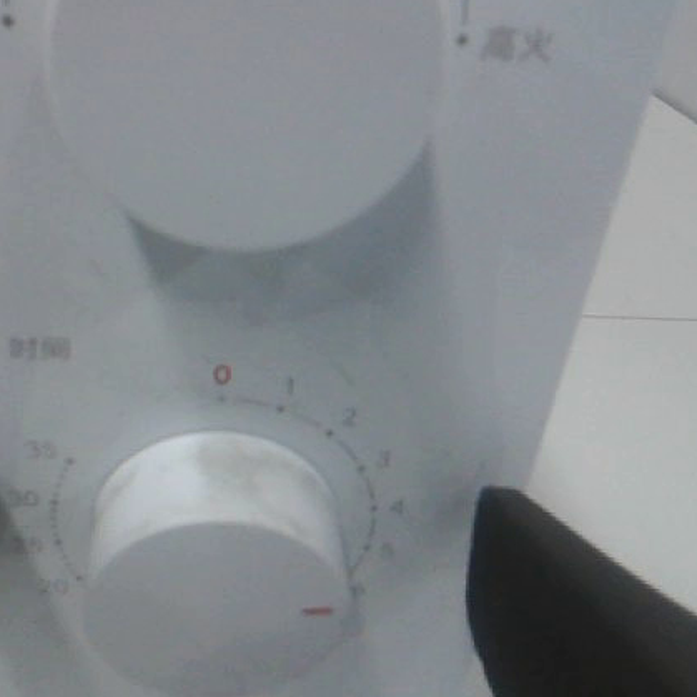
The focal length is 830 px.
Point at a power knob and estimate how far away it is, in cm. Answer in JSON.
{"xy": [245, 87], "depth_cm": 7.5}
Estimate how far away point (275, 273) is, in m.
0.10
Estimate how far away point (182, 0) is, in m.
0.07
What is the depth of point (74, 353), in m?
0.10
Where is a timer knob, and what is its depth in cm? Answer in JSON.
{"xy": [212, 553], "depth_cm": 10.4}
